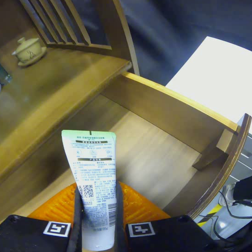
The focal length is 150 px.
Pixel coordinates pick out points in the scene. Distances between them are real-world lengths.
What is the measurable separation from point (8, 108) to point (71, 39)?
0.687 feet

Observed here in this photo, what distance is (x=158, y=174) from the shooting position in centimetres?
21.9

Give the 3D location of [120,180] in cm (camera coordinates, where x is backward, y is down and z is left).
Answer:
(-22.2, 9.7, 0.6)

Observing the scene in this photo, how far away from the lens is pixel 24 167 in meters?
0.25

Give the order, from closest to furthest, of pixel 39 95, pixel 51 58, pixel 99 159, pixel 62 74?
pixel 99 159, pixel 39 95, pixel 62 74, pixel 51 58

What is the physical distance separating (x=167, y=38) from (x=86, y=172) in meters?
0.95

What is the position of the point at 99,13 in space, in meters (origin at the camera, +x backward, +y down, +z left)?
(-0.149, -0.177, 0.027)

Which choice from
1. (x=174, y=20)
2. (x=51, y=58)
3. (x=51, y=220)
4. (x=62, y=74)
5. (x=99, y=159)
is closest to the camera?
(x=51, y=220)

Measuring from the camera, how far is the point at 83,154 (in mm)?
115

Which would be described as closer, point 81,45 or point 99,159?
point 99,159

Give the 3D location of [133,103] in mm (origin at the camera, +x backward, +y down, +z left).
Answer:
(-262, -46, -14)

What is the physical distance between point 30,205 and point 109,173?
217 mm

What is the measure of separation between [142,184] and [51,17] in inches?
16.69

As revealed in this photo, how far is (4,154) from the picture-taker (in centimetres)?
14.6

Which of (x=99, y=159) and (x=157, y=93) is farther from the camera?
(x=157, y=93)

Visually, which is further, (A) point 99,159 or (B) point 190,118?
(B) point 190,118

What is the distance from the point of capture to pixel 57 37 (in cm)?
31.1

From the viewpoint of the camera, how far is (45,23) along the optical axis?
25.7cm

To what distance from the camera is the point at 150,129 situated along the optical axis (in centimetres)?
26.7

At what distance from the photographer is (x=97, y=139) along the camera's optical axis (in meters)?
0.12

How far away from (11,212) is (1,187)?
0.08 metres

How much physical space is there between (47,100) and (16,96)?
96mm

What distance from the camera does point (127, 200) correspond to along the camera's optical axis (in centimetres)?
10.3
